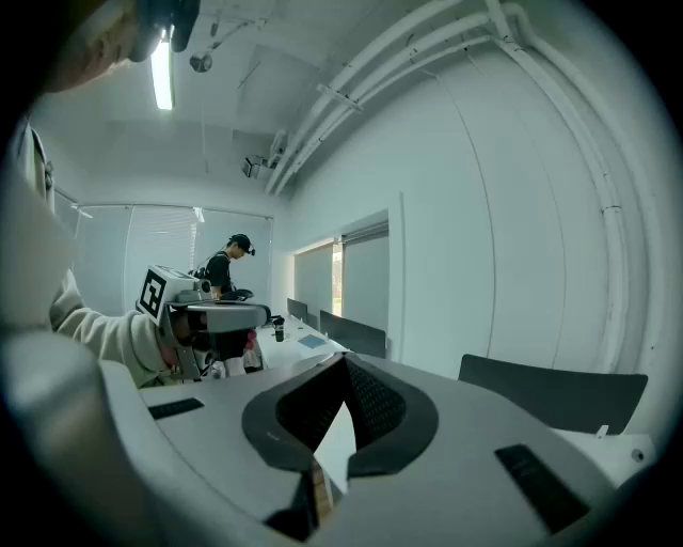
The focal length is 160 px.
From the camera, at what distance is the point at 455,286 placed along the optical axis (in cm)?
69.0

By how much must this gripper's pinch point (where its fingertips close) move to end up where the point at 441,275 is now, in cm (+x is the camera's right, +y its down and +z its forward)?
(50.5, -4.0, 64.3)

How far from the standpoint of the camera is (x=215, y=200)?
195.8 cm

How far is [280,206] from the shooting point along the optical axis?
8.457 ft

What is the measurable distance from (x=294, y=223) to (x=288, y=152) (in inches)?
42.24

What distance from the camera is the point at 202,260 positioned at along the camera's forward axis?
1857mm

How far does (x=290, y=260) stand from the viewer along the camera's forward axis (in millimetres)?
2667

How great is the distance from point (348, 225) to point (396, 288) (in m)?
0.735

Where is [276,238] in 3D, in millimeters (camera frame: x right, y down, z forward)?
(-1115, -563, 2541)

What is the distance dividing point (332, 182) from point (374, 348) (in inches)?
64.02

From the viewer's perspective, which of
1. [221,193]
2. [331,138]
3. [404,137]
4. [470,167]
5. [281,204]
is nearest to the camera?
[470,167]

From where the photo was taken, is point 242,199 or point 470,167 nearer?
point 470,167

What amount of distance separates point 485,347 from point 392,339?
518 millimetres

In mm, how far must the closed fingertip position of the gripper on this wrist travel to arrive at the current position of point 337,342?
1279

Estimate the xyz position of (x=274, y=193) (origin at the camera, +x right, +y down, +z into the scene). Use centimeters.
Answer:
(-118.9, -135.6, 249.1)

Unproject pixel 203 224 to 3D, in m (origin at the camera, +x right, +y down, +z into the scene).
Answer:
(-2.057, -0.698, 1.865)

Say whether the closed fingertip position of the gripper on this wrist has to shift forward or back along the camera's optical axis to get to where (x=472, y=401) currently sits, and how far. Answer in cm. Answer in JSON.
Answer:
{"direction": "back", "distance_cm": 6.2}

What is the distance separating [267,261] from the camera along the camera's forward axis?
8.016 ft

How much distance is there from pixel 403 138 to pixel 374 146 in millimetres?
303

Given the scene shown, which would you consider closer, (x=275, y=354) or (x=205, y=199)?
(x=275, y=354)

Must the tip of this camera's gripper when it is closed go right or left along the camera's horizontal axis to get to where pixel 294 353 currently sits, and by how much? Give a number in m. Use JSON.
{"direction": "left", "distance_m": 0.360}

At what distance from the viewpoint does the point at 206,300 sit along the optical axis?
194mm

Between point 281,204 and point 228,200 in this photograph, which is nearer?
point 228,200

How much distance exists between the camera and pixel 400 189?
952 millimetres

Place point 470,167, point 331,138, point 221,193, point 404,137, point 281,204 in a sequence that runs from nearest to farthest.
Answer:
point 470,167 < point 404,137 < point 331,138 < point 221,193 < point 281,204

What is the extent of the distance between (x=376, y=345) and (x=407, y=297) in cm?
35.4

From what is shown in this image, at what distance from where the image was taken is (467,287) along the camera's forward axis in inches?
25.26
